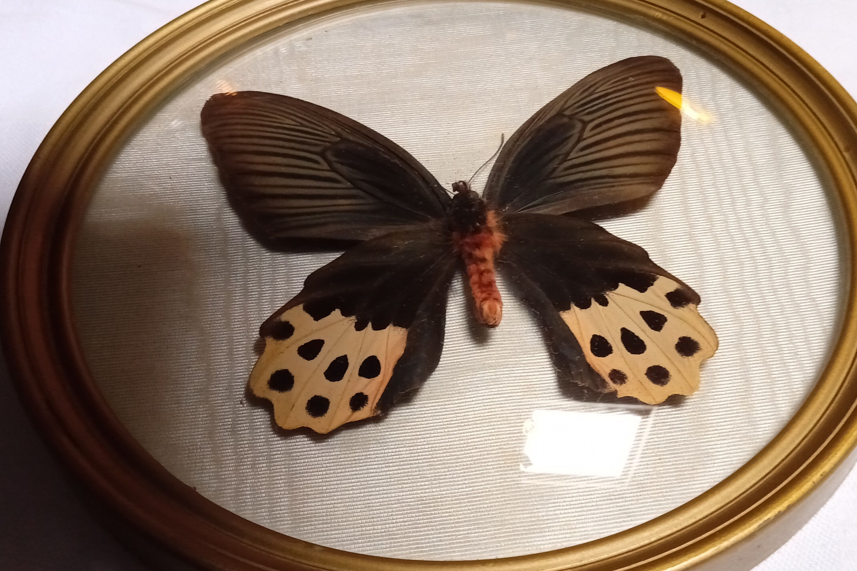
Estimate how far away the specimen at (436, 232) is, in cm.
19.1
